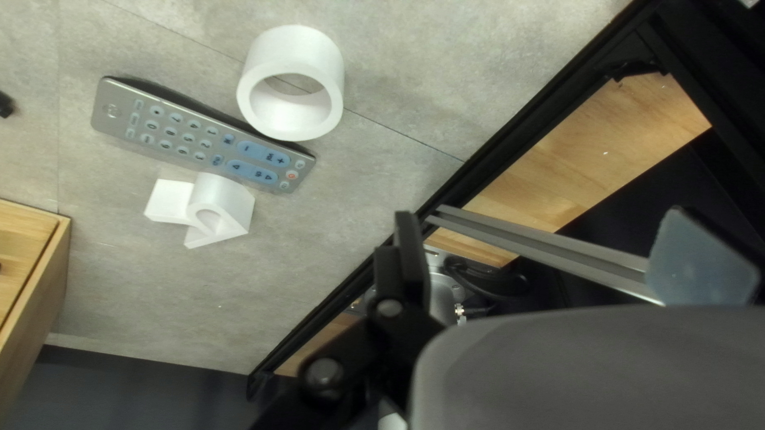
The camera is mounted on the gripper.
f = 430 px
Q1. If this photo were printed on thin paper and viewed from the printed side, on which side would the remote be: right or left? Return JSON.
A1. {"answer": "left"}

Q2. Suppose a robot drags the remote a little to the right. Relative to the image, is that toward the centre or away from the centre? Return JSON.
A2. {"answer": "toward the centre"}

